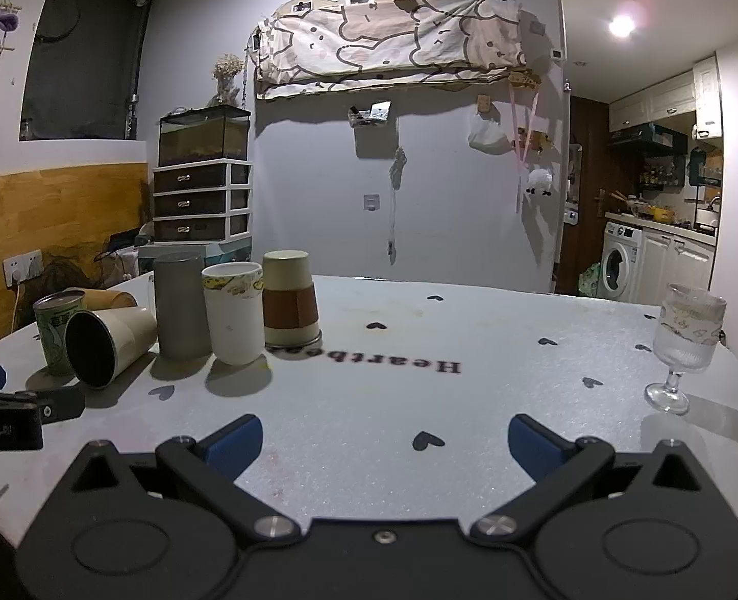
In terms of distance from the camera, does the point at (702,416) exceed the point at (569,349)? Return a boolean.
false
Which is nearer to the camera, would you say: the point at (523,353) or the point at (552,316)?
point at (523,353)
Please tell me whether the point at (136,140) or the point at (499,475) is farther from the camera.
point at (136,140)
